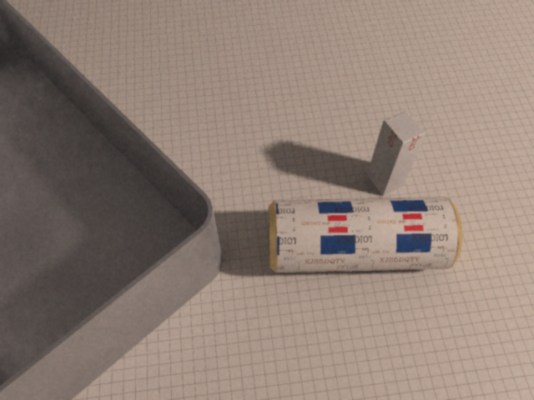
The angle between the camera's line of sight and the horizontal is 60 degrees.
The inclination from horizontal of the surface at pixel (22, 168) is 0 degrees.
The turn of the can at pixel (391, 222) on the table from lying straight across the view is 1 degree.
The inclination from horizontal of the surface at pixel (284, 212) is 12 degrees.
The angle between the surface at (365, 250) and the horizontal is 51 degrees.
